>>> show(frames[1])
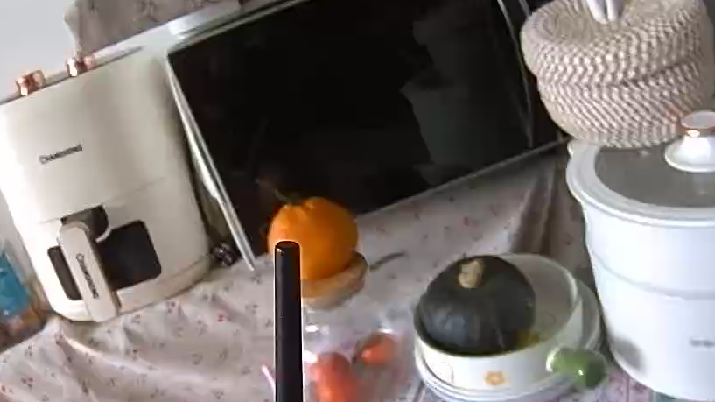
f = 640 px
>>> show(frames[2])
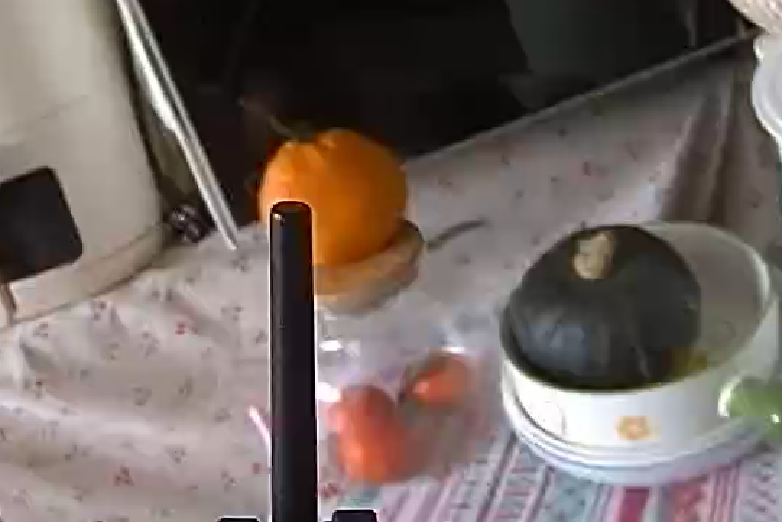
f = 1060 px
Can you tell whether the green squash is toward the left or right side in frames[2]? Right
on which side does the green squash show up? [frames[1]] Right
